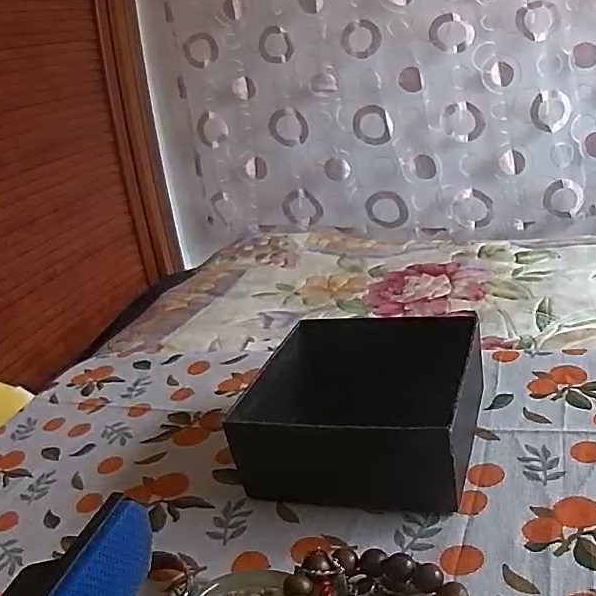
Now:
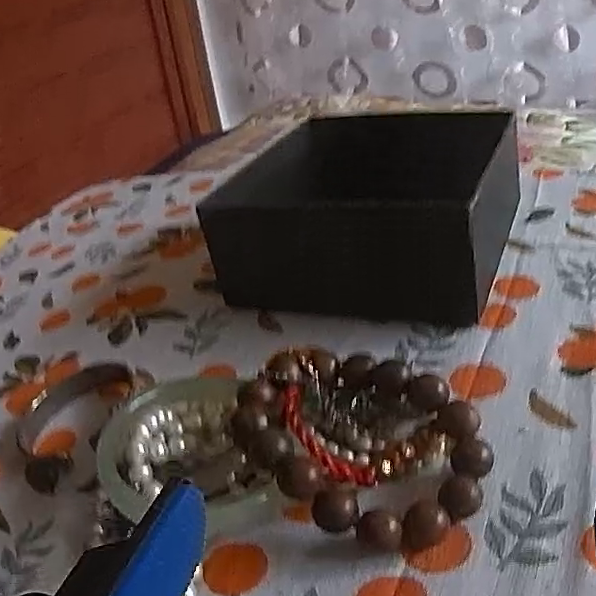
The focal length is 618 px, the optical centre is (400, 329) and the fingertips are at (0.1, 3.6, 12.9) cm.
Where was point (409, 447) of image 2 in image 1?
out of view
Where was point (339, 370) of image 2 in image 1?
[357, 562]
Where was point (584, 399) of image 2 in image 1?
[544, 568]
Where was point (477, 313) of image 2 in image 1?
[456, 502]
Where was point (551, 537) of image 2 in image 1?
out of view
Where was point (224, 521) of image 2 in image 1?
out of view
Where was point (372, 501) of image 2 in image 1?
out of view
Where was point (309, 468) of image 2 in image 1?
out of view
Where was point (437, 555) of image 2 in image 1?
out of view
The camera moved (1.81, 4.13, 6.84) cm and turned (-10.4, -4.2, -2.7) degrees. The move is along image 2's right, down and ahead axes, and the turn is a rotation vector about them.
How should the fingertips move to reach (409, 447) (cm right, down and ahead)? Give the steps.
Match in image 1: out of view, so can't triangulate
Depth by eye ≈ 19.6 cm
Right of the camera = (x - centre x) × depth / focal length = (409 - 400) × 19.6 / 618 = 0.3 cm
Down from the camera = (y - centre y) × depth / focal length = (447 - 329) × 19.6 / 618 = 3.7 cm
Offset = (right, down, depth) - fingertips = (0.3, 3.7, 19.6) - (0.1, 3.6, 12.9) = (0.2, 0.1, 6.7) cm
Between the fingers? no
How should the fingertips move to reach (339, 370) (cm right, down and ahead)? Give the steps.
Match in image 1: (357, 562)
Lens distortion: too large to triangulate
Depth by eye ≈ 21.5 cm
Right of the camera = (x - centre x) × depth / focal length = (339 - 400) × 21.5 / 618 = -2.1 cm
Down from the camera = (y - centre y) × depth / focal length = (370 - 329) × 21.5 / 618 = 1.4 cm
Offset = (right, down, depth) - fingertips = (-2.1, 1.4, 21.5) - (0.1, 3.6, 12.9) = (-2.2, -2.2, 8.6) cm
Between the fingers? no
